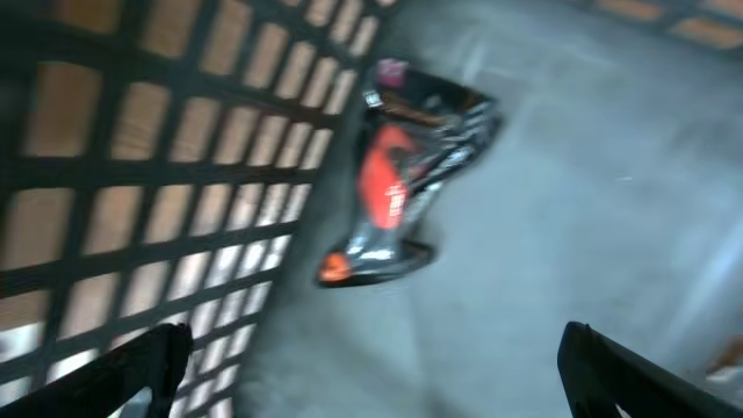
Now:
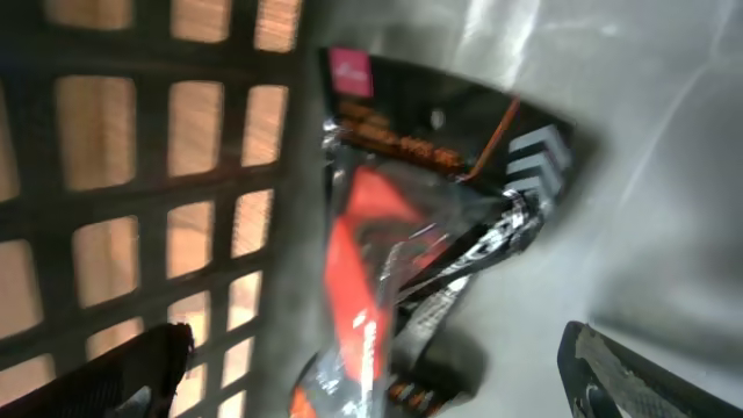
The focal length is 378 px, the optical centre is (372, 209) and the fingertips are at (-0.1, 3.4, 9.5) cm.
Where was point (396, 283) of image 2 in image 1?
[412, 178]
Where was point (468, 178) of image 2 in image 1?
[446, 131]
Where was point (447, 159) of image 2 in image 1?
[433, 121]
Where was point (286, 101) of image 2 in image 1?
[353, 84]
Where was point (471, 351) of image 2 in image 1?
[436, 231]
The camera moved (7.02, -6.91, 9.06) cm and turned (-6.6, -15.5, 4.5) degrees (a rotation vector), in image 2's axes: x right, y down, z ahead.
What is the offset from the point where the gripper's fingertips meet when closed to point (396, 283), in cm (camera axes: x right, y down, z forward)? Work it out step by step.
Match in image 1: (412, 178)
Lens distortion: small
With the camera's turn undone = (412, 178) rotated by (6.6, 15.5, -4.5) degrees = (518, 122)
Parallax in y = 122 - 283 = -161 px
Pixels from centre = 122 - 209 = -87 px
Depth = (focal length * move down - pixels from centre * move ahead) / parallax = (378 * (-6.91) - (-87) * 9.06) / (-161) = (-2611.98 - (-788.22)) / (-161) = -1823.76 / (-161) = 11.3 cm
Right of the camera = (x - centre x) * depth / focal length = (396 - 372) * 11.3 / 378 = 0.7 cm
Down from the camera = (y - centre y) * depth / focal length = (283 - 209) * 11.3 / 378 = 2.2 cm
Offset = (right, down, depth) - fingertips = (0.7, 2.2, 11.3) - (-0.1, 3.4, 9.5) = (0.8, -1.2, 1.8) cm
Between the fingers? no
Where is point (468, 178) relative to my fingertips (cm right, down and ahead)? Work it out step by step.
Match in image 1: (446, 131)
Lens distortion: small
With the camera's turn undone = (446, 131) rotated by (6.6, 15.5, -4.5) degrees = (556, 63)
Parallax in y = 63 - 178 = -115 px
Pixels from centre = 63 - 209 = -146 px
Depth = (focal length * move down - pixels from centre * move ahead) / parallax = (378 * (-6.91) - (-146) * 9.06) / (-115) = (-2611.98 - (-1322.76)) / (-115) = -1289.22 / (-115) = 11.2 cm
Right of the camera = (x - centre x) * depth / focal length = (468 - 372) * 11.2 / 378 = 2.8 cm
Down from the camera = (y - centre y) * depth / focal length = (178 - 209) * 11.2 / 378 = -0.9 cm
Offset = (right, down, depth) - fingertips = (2.8, -0.9, 11.2) - (-0.1, 3.4, 9.5) = (2.9, -4.3, 1.7) cm
Between the fingers? no
